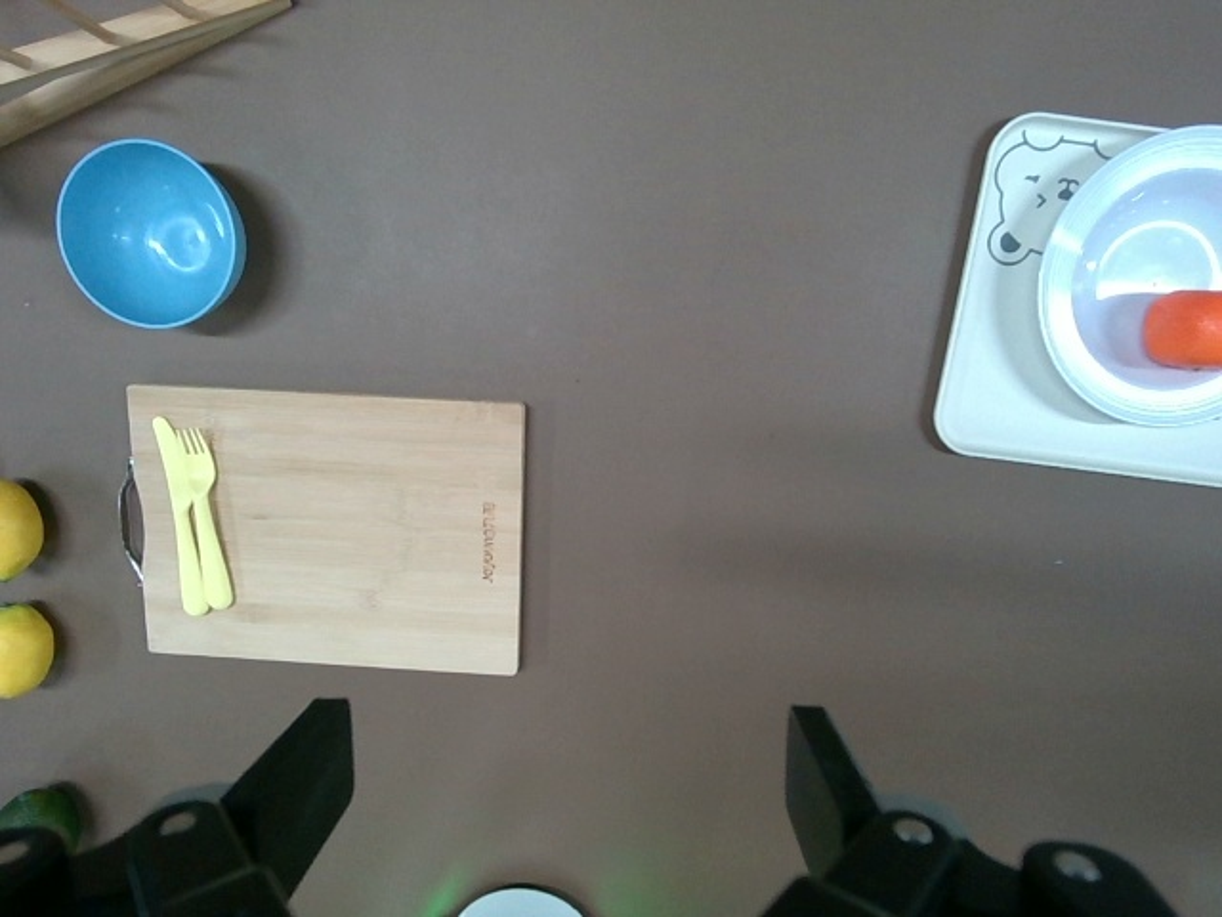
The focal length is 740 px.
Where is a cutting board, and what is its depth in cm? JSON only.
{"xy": [367, 511], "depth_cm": 62.0}
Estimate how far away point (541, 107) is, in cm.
57.2
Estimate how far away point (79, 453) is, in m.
0.629
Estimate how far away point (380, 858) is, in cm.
69.8
